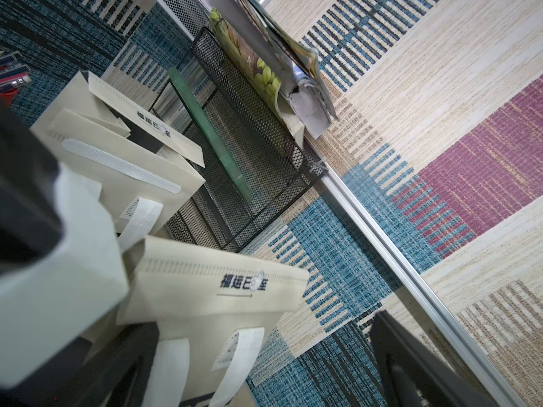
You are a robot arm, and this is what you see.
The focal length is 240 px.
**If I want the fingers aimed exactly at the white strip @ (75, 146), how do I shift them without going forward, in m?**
Left by 0.128 metres; up by 0.044 metres.

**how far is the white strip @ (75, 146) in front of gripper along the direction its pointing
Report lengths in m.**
About 0.092 metres.

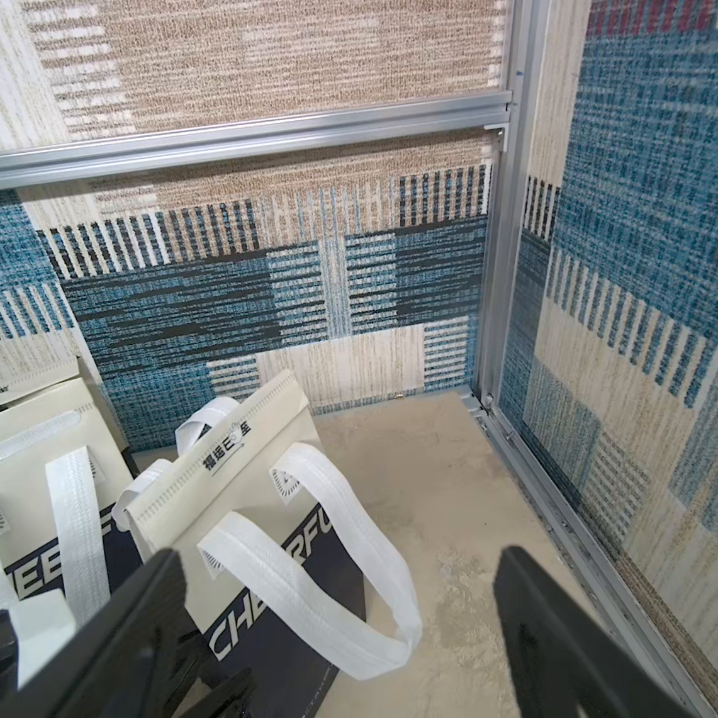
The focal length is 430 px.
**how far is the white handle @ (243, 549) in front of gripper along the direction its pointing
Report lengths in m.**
About 0.104 metres.

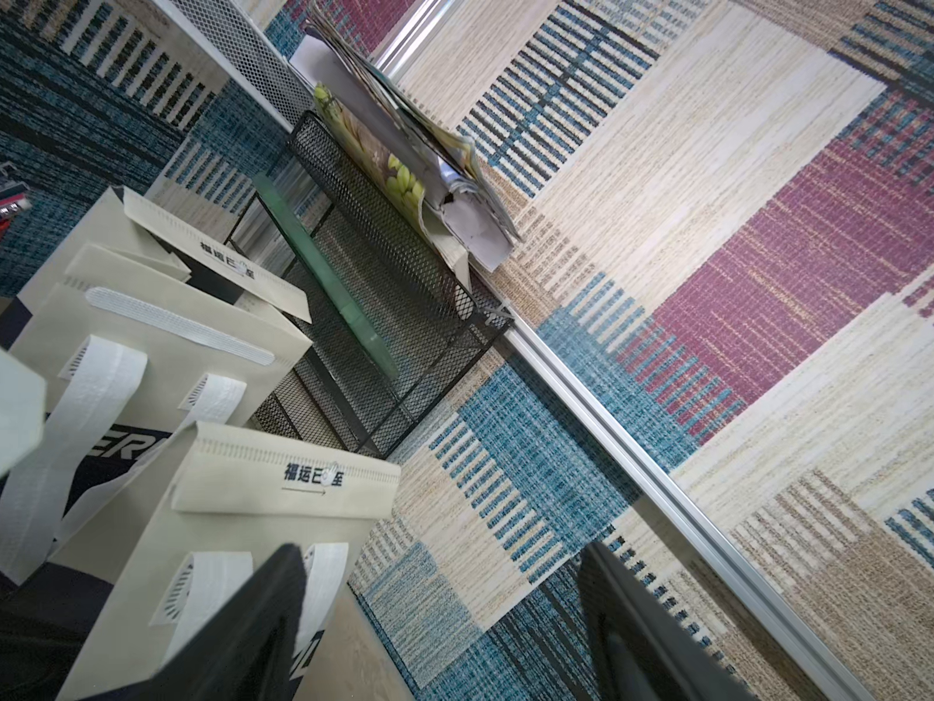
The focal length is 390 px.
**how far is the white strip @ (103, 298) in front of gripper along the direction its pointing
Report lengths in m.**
About 0.102 metres.

